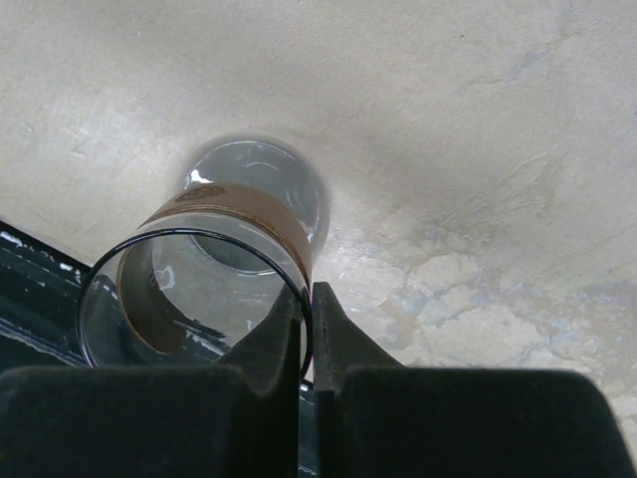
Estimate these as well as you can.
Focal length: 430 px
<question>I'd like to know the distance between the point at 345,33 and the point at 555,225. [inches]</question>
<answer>6.4 inches</answer>
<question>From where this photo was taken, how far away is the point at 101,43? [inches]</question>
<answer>8.8 inches</answer>
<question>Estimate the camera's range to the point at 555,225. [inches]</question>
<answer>10.1 inches</answer>
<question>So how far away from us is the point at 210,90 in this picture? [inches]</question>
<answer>9.1 inches</answer>
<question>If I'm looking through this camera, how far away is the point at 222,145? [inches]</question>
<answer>9.5 inches</answer>
